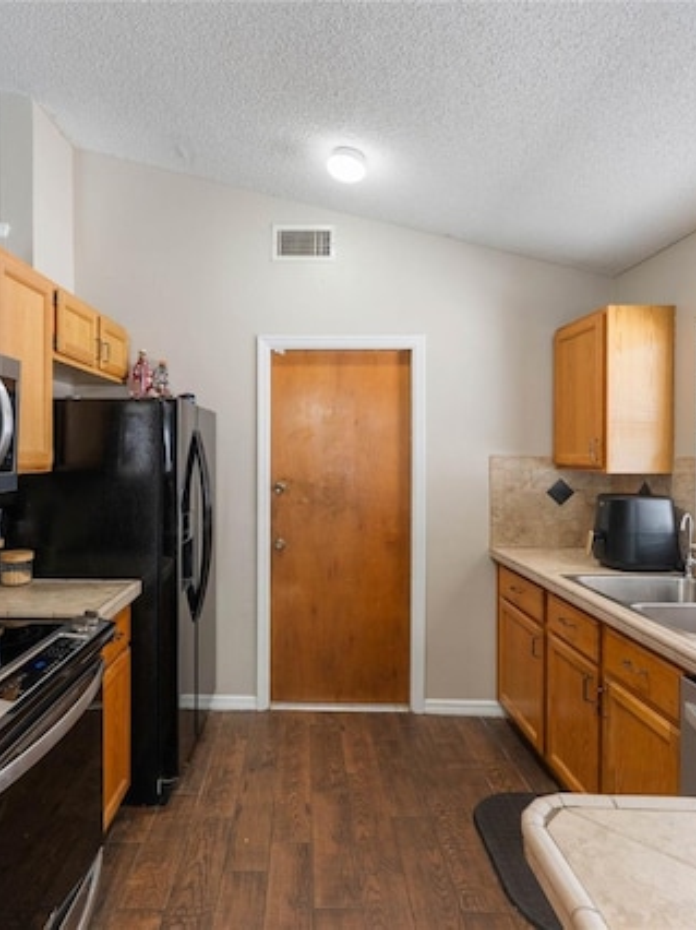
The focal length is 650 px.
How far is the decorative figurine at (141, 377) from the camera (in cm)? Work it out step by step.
Edges: (140, 350), (140, 397)
Physical size ≈ 23.8 cm
Size in the image = 397 - 350 = 47 px
Depth = focal length × physical size / size in the image = 650 × 23.8 / 47 = 329.1 cm
